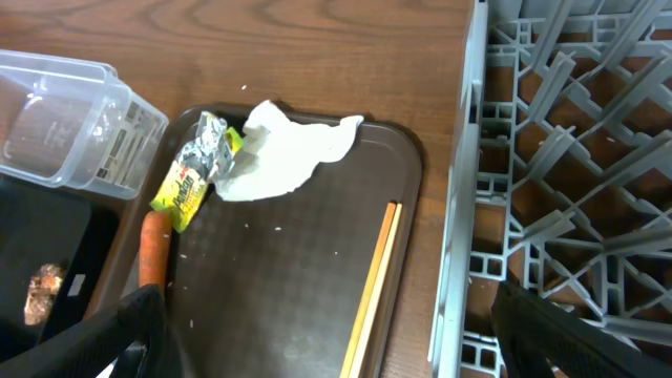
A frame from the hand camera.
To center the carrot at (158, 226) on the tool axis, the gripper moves 18.3 cm left and 11.2 cm down.
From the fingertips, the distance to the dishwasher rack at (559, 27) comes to 28.7 cm.
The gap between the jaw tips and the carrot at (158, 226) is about 31.4 cm.
